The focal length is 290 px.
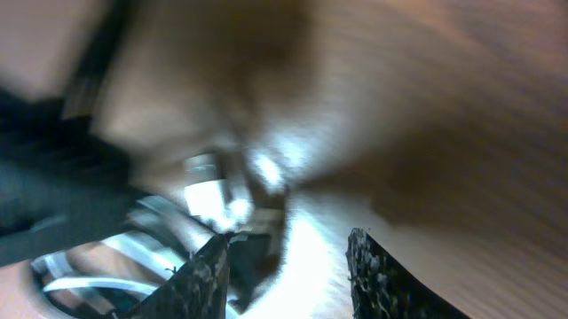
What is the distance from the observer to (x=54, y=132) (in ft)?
0.19

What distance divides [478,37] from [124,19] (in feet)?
0.47

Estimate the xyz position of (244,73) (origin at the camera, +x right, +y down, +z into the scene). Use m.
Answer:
(-0.015, -0.034, 0.116)

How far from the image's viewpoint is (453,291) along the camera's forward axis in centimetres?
10.3

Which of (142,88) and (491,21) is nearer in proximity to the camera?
(491,21)

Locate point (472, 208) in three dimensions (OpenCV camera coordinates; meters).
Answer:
(0.065, 0.017, 0.097)

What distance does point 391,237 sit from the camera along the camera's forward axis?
108 mm

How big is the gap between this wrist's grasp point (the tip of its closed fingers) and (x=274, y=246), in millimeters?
31

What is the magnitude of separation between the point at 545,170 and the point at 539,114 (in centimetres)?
1.7

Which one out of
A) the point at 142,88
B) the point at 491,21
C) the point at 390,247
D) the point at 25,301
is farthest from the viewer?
the point at 25,301

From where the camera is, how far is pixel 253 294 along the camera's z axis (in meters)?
0.13

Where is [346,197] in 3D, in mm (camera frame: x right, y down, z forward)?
(25, 15, 111)

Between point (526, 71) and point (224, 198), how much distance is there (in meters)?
0.12

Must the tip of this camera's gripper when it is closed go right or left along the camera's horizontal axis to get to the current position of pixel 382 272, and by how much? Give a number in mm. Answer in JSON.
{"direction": "right", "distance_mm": 24}

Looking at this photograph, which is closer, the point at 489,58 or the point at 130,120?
the point at 489,58

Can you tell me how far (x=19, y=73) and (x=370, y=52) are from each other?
0.19 m

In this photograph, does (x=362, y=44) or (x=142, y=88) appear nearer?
(x=362, y=44)

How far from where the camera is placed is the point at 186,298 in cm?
6.3

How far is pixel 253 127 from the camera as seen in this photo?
119 mm

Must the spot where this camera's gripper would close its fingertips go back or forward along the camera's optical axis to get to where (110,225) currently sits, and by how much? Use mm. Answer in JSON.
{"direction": "back", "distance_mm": 31}

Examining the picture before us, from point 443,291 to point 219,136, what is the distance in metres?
0.11

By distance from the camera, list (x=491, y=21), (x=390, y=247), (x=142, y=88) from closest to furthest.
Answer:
(x=491, y=21)
(x=390, y=247)
(x=142, y=88)

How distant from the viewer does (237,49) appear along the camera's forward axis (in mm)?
115

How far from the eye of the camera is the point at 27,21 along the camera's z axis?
6.01 inches

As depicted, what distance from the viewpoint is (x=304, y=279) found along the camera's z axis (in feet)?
0.41

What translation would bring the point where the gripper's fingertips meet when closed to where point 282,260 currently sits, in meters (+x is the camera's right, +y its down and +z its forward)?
(0.001, 0.010, 0.031)

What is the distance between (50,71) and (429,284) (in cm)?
20.8
